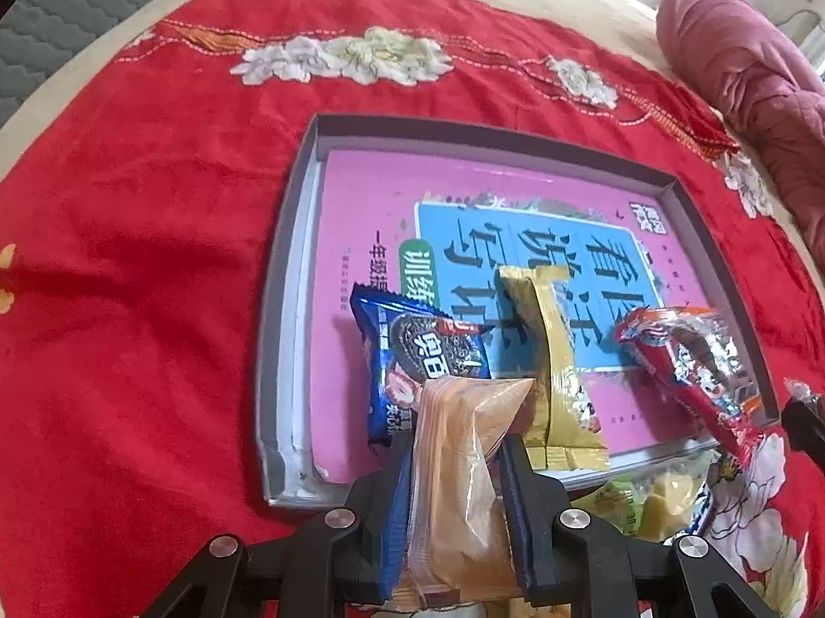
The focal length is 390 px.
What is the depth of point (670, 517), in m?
0.142
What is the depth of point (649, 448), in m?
0.196
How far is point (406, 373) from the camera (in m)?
0.153
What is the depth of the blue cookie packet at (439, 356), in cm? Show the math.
Actual span ≈ 5.0 cm
Endpoints: (367, 366), (484, 350)
Span in the image = √((484 − 367)² + (366 − 350)²) = 118 px
Distance = focal length × actual span / span in the image = 390 × 5.0 / 118 = 16.5 cm
